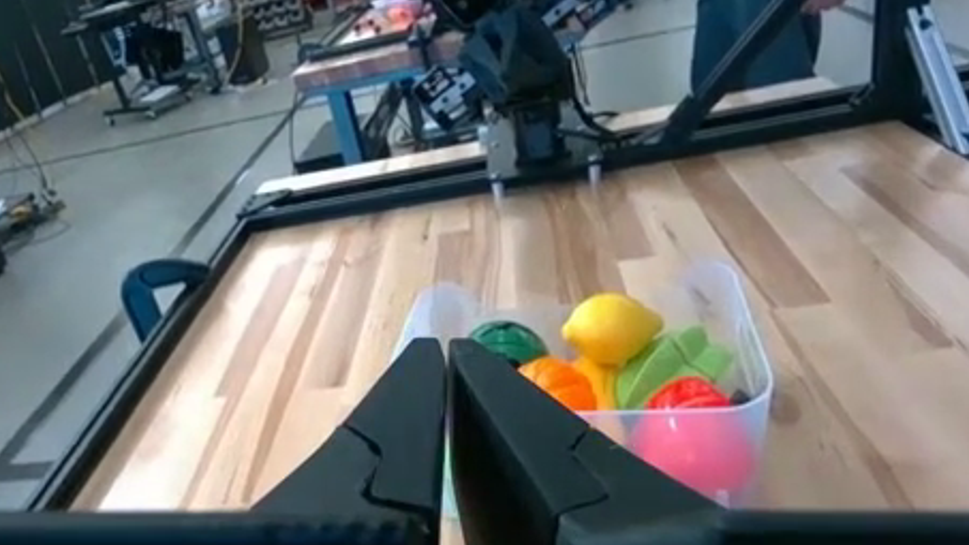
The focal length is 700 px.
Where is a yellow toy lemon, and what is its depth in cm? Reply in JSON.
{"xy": [612, 325], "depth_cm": 41.0}
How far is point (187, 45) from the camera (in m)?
5.483
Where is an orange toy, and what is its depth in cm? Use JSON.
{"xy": [574, 385], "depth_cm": 39.4}
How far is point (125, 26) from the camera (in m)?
5.159
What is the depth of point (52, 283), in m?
3.203
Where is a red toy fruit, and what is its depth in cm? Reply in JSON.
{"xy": [694, 443], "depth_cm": 32.7}
